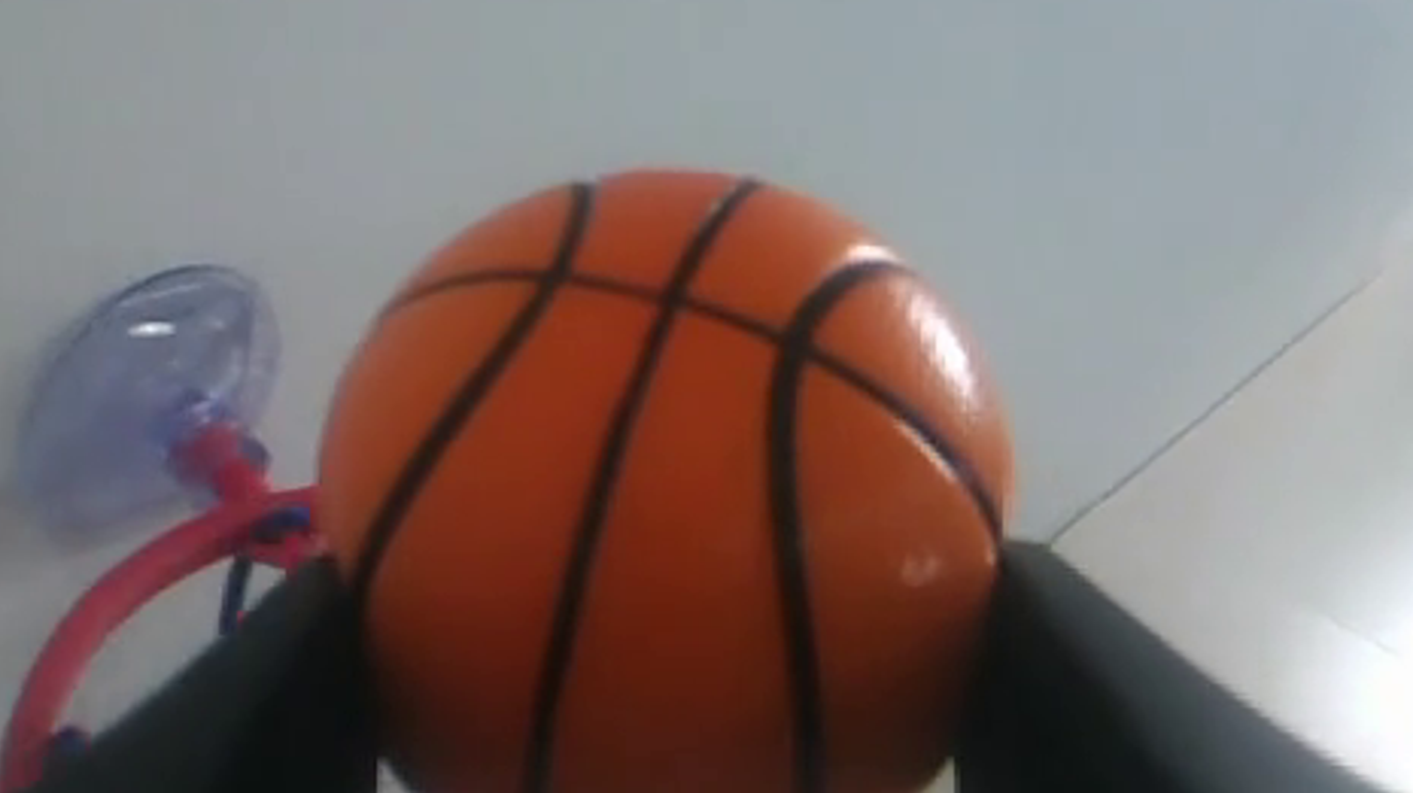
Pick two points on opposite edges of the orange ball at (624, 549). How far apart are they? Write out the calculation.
Physical size ≈ 5.2 cm
Edges: (362, 624), (1008, 440)
Size in pixels = √((1008 − 362)² + (624 − 440)²) = 672 px
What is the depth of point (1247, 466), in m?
0.906
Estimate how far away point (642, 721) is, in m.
0.103
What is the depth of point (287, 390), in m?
0.221
